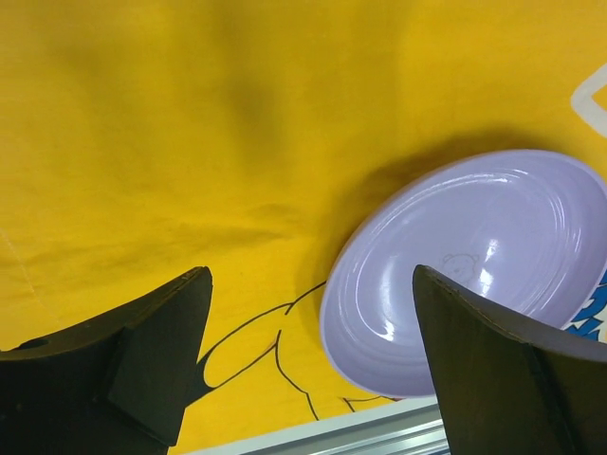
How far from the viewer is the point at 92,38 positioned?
5.74 inches

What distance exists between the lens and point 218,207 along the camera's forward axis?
0.197 meters

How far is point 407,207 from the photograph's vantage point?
21.0 centimetres

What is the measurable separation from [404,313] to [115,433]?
0.713 feet

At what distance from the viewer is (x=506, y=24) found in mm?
173

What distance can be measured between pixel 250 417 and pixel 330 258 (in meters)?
0.169

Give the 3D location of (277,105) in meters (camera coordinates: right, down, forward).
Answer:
(-0.015, -0.058, 0.174)

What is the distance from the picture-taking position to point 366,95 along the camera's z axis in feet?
0.587

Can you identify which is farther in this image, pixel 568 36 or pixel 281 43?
pixel 568 36

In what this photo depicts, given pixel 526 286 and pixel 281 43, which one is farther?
pixel 526 286

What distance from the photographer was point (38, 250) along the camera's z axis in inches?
7.47

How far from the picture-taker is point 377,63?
17.1 centimetres

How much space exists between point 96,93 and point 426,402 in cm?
35.7

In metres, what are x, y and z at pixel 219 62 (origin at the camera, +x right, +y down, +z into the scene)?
(-0.038, -0.072, 0.159)

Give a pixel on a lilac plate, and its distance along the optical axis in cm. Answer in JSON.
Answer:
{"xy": [474, 265], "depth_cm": 25.5}

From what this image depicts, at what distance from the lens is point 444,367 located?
0.115m

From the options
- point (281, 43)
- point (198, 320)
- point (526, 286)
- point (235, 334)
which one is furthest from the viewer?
point (526, 286)

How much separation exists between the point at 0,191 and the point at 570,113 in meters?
0.297
